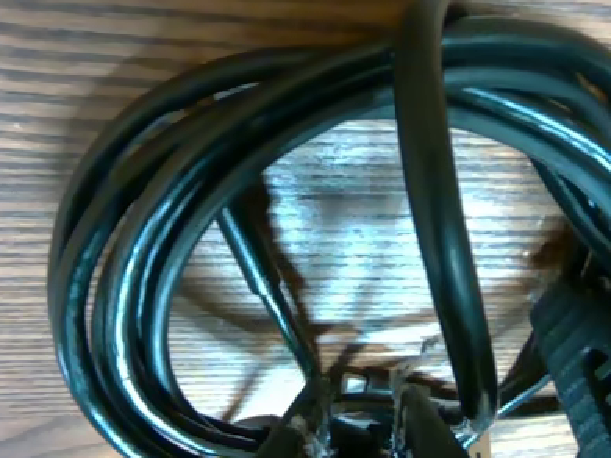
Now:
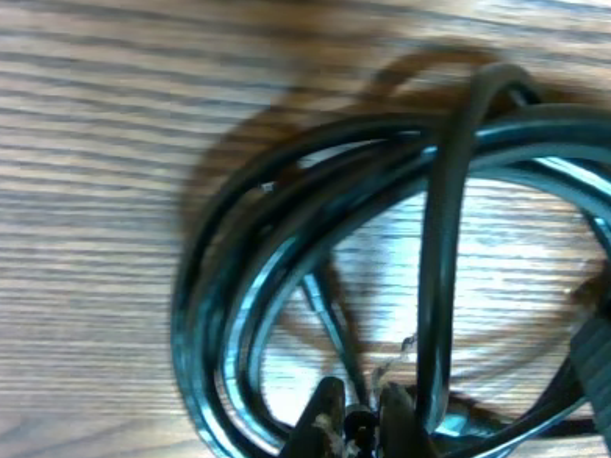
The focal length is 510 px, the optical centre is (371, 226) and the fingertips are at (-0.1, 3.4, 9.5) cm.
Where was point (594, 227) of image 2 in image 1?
[544, 176]
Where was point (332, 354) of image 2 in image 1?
[270, 336]
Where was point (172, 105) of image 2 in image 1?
[13, 39]
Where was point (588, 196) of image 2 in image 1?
[530, 137]
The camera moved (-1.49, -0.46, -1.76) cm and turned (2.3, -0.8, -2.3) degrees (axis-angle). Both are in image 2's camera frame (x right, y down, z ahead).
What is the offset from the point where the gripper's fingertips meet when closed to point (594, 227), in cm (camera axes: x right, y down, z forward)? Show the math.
In image 1: (544, 176)
Lens distortion: small
Corrected for the turn = (544, 176) rotated by (-2.3, 0.8, 2.3) degrees = (553, 204)
Parallax in x = 553 - 594 = -41 px
Pixels from centre = 553 - 371 = 182 px
Depth = (focal length * move right - pixels from centre * move ahead) / parallax = (510 * (-1.49) - 182 * (-1.76)) / (-41) = (-759.9 - (-320.32)) / (-41) = -439.58 / (-41) = 10.7 cm
Right of the camera = (x - centre x) * depth / focal length = (594 - 371) * 10.7 / 510 = 4.7 cm
Down from the camera = (y - centre y) * depth / focal length = (227 - 226) * 10.7 / 510 = 0.0 cm
From the fingertips = (right, down, depth) - fingertips = (4.7, 0.0, 10.7) - (-0.1, 3.4, 9.5) = (4.8, -3.4, 1.2) cm
Would closing now pinch that exact spot? no
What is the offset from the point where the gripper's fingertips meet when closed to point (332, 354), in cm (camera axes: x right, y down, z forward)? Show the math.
In image 1: (270, 336)
Lens distortion: small
Corrected for the turn = (270, 336) rotated by (-2.3, 0.8, 2.3) degrees = (272, 353)
Parallax in x = 272 - 332 = -60 px
Pixels from centre = 272 - 371 = -99 px
Depth = (focal length * move right - pixels from centre * move ahead) / parallax = (510 * (-1.49) - (-99) * (-1.76)) / (-60) = (-759.9 - 174.24) / (-60) = -934.14 / (-60) = 15.6 cm
Right of the camera = (x - centre x) * depth / focal length = (332 - 371) * 15.6 / 510 = -1.2 cm
Down from the camera = (y - centre y) * depth / focal length = (354 - 226) * 15.6 / 510 = 3.9 cm
From the fingertips = (right, down, depth) - fingertips = (-1.2, 3.9, 15.6) - (-0.1, 3.4, 9.5) = (-1.1, 0.5, 6.1) cm
Would closing now pinch that exact spot? no
